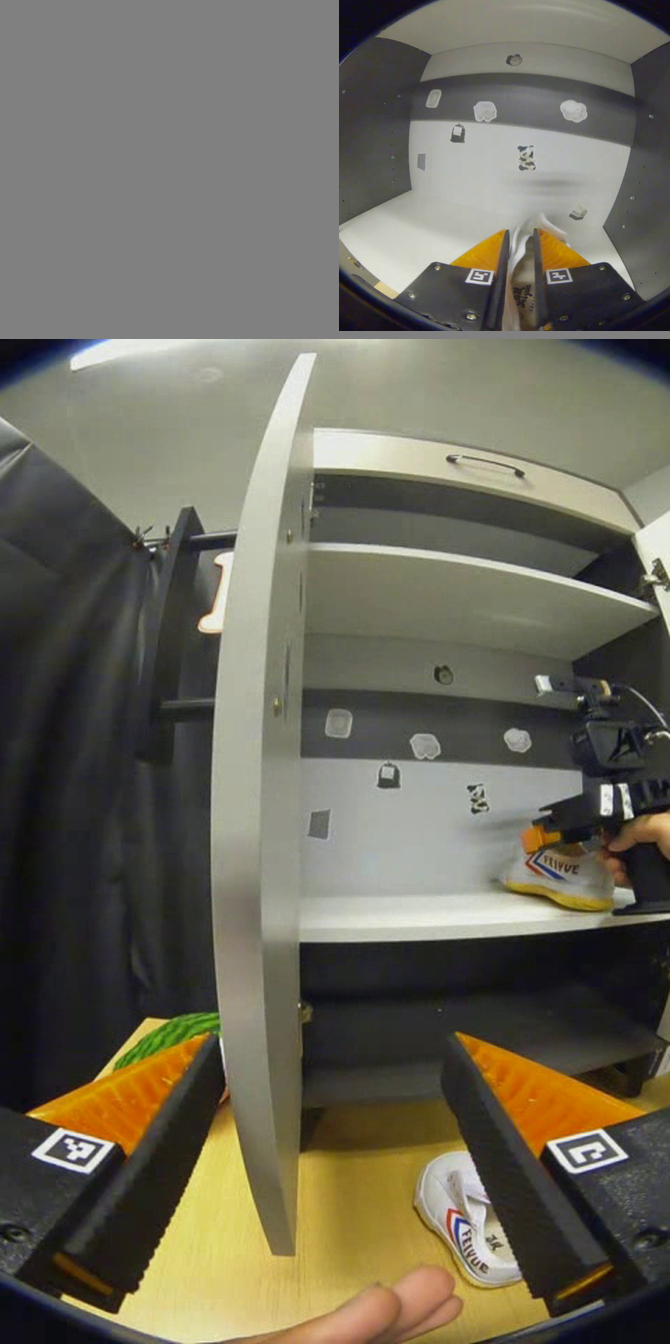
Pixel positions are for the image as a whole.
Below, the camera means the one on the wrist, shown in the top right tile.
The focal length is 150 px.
Depth reading at the shelf at (419, 227)?
(A) 0.225 meters
(B) 0.145 meters
Answer: A
Please compute the straight-line distance between the surface at (604, 145) and the surface at (572, 260).
(A) 0.109 meters
(B) 0.226 meters
(C) 0.053 meters
Answer: B
From the camera, how far is the surface at (604, 145)?
(A) 0.218 meters
(B) 0.111 meters
Answer: A
The surface at (574, 271) and the surface at (441, 170): which one is nearer to the camera?
(A) the surface at (574, 271)
(B) the surface at (441, 170)
Answer: A
depth from camera for the surface at (612, 249)
(A) 0.385 meters
(B) 0.177 meters
Answer: B
Quick one: depth of the surface at (538, 90)?
(A) 0.329 meters
(B) 0.226 meters
Answer: B
The surface at (618, 129) — depth?
(A) 0.203 meters
(B) 0.377 meters
Answer: A
depth of the surface at (572, 260)
(A) 0.077 meters
(B) 0.045 meters
Answer: A
